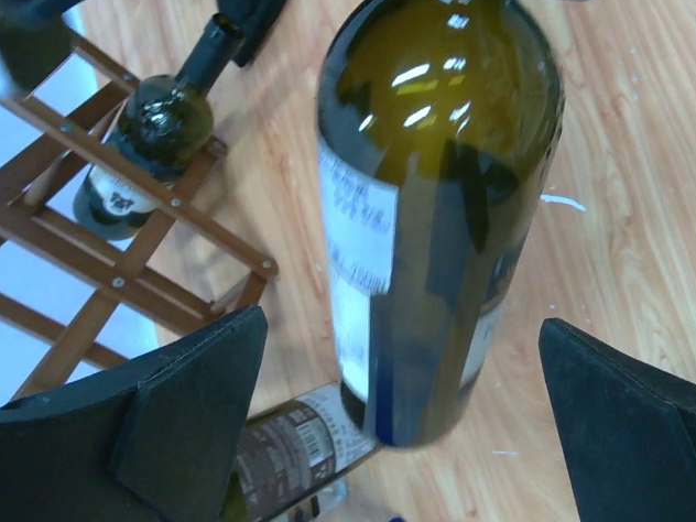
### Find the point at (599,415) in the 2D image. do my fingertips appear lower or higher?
In the 2D image, the fingertips appear higher than the point at (599,415).

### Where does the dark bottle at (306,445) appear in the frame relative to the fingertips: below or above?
In the frame, the dark bottle at (306,445) is below the fingertips.

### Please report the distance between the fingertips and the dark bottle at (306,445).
The distance from the fingertips to the dark bottle at (306,445) is 23.1 cm.

